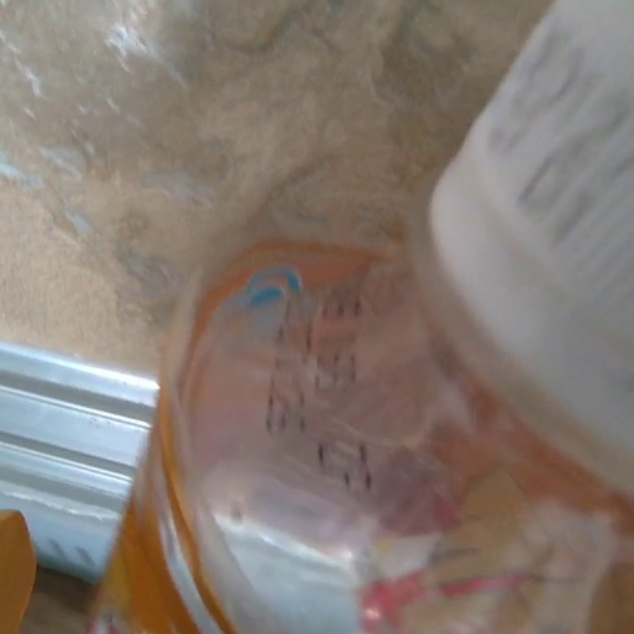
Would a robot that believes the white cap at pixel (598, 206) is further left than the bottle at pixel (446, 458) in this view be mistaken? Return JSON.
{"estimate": "yes"}
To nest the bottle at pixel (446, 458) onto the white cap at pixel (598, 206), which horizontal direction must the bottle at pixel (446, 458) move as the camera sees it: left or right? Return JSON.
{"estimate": "right"}
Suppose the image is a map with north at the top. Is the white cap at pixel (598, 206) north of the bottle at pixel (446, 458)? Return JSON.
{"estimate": "yes"}
